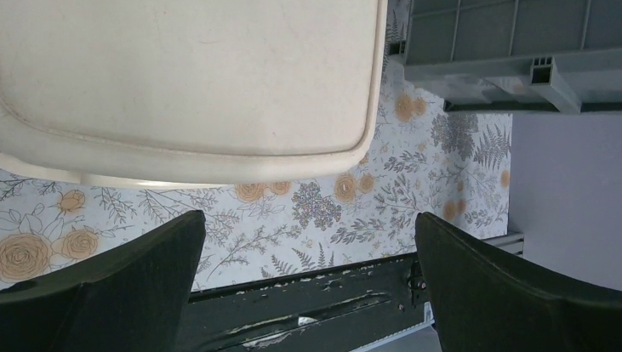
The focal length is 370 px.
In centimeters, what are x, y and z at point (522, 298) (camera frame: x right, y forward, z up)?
(4.2, 7.1, -2.4)

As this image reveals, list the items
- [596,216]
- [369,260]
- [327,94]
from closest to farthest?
[327,94] → [369,260] → [596,216]

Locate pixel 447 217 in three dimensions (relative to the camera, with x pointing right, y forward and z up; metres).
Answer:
(0.251, 0.665, -0.075)

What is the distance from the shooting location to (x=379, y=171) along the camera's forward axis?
0.551 m

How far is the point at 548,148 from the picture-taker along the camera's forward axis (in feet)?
2.652

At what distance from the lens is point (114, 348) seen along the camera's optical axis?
0.274 feet

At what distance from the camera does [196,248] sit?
14.0cm

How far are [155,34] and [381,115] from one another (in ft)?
1.360

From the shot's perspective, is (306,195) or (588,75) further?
(306,195)

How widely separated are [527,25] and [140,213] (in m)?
0.425

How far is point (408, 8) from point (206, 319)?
0.528 meters

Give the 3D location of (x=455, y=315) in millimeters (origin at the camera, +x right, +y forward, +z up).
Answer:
(42, 106, -41)

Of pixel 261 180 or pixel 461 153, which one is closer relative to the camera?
pixel 261 180

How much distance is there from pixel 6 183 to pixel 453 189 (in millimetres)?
634

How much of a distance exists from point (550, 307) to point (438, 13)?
1.459 ft

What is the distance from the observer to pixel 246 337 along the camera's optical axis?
430 millimetres

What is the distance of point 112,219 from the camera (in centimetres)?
34.2

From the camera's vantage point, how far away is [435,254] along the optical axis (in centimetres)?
12.3

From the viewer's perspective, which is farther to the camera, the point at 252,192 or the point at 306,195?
the point at 306,195

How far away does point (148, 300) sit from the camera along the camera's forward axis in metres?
0.100

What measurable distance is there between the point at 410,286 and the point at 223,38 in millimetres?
526

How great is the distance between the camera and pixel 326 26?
23.5cm

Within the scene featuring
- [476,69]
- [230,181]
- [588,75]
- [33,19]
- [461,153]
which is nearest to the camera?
[33,19]
